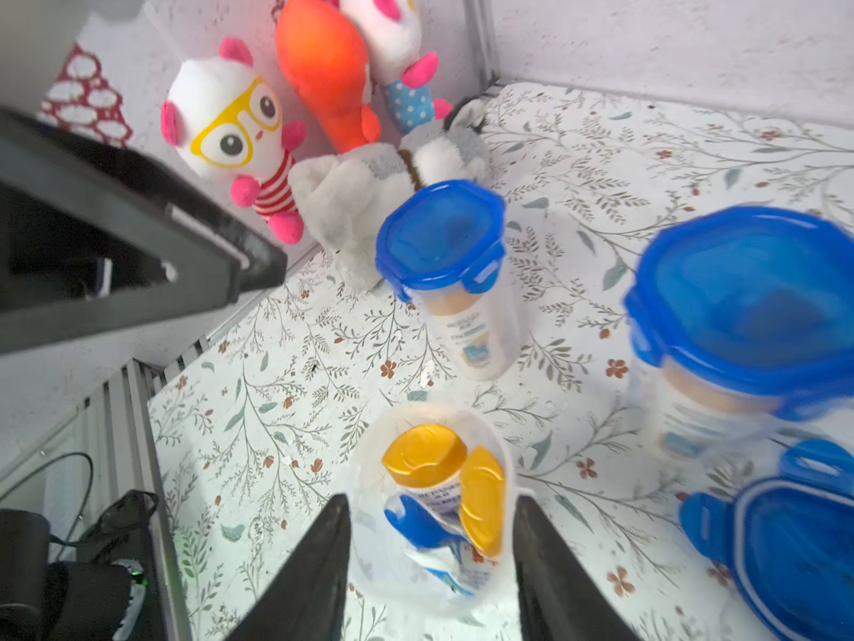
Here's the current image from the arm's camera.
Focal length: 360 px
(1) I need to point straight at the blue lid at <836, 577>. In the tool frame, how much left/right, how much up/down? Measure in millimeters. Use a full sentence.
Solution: It's 219 millimetres right and 118 millimetres down in the gripper's frame.
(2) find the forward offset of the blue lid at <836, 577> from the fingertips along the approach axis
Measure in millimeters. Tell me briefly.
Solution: 53 millimetres.
